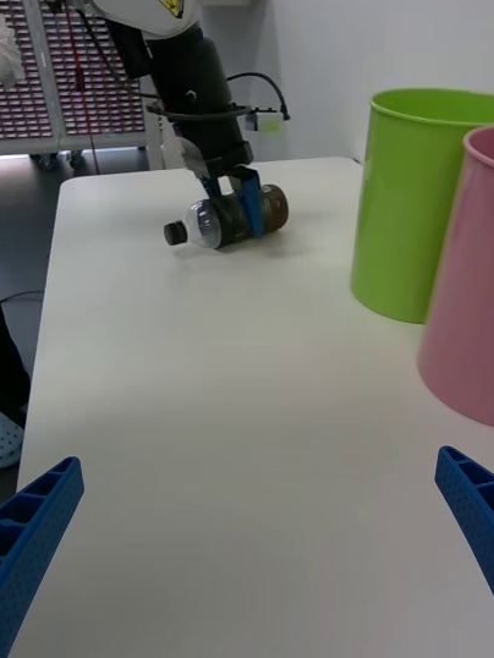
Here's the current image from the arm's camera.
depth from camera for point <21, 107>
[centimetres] Somewhere near 304.3 centimetres.
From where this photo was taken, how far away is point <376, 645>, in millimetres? I'd say 271 millimetres.
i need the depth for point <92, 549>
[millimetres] Roughly 319 millimetres.
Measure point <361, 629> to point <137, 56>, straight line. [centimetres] Around 54.1 centimetres, point to point.
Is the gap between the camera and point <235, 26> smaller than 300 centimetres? Yes.
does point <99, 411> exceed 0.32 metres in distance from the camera Yes.
